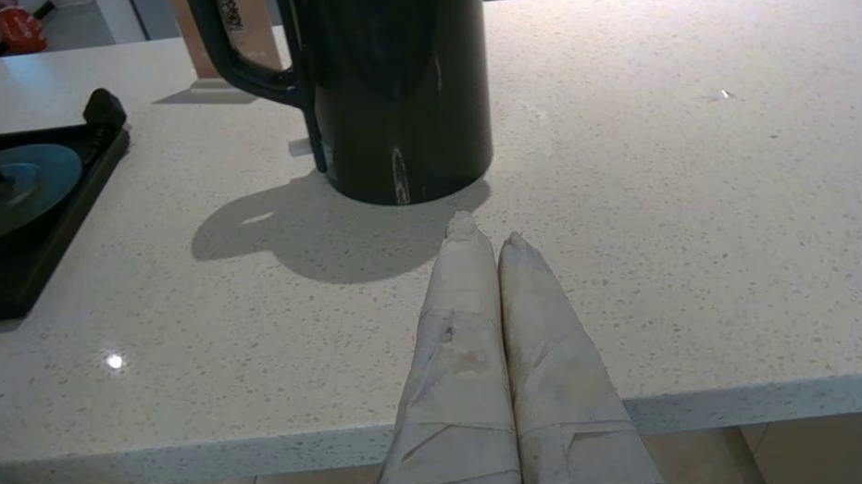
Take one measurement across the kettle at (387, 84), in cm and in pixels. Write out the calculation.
True size ≈ 18.0 cm
Edges: (231, 84), (488, 84)
Size in pixels = 488 − 231 = 257 px
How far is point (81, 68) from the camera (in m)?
0.684
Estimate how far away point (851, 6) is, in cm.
62.1
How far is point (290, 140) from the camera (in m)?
0.531
